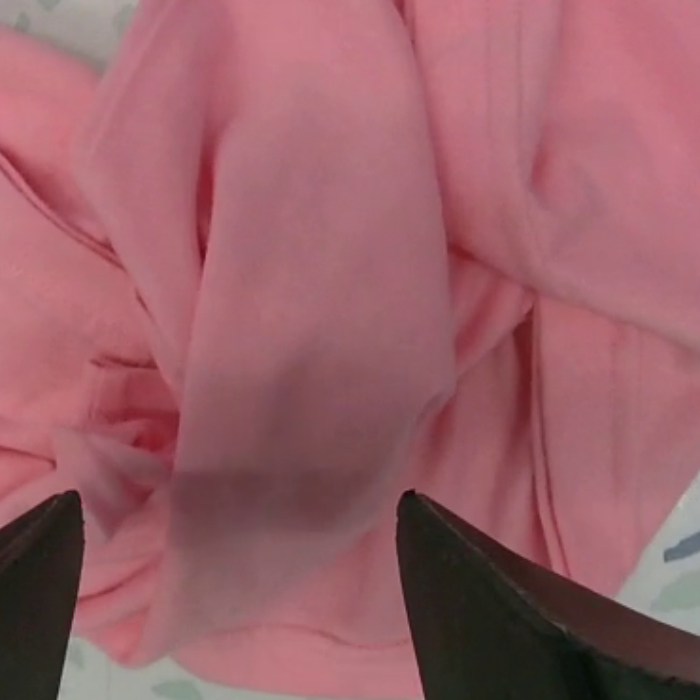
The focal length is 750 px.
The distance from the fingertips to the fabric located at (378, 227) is 6.7 centimetres.
